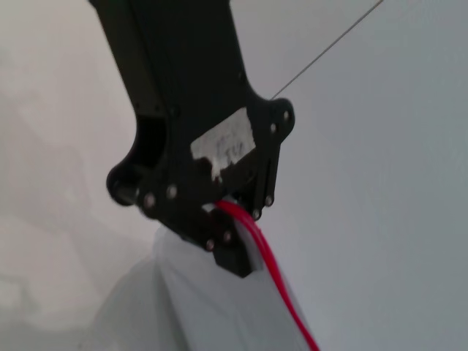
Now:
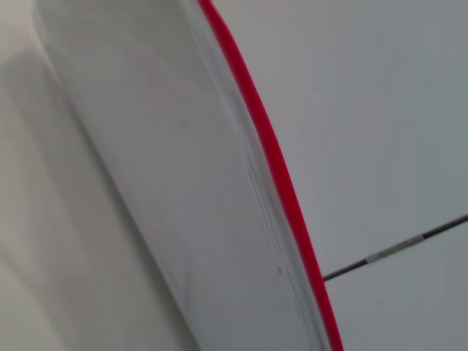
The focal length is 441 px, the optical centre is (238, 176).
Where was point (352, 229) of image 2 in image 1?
out of view
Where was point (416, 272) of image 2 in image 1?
out of view
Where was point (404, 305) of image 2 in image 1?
out of view
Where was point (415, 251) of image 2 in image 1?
out of view
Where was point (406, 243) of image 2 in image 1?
out of view
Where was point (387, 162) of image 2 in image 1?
out of view
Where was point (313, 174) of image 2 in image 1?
out of view
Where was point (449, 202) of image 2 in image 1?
out of view
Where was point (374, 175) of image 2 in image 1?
out of view
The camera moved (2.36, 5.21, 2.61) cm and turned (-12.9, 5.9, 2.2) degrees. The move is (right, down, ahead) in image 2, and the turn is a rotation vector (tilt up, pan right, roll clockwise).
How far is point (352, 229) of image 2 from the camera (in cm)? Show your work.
Same point in image 1: out of view, so can't triangulate
Depth by eye ~ 32.7 cm
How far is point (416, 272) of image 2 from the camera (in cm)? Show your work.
Same point in image 1: out of view, so can't triangulate
Depth by eye ~ 31.3 cm
